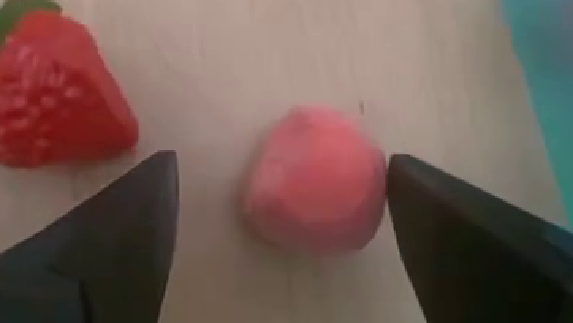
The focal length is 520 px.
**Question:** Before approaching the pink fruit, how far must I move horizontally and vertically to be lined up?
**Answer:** 0.7 centimetres to the right; 0.3 centimetres up

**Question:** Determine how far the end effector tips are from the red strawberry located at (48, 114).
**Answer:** Roughly 5.0 centimetres

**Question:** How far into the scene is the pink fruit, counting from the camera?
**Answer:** Roughly 10.6 centimetres

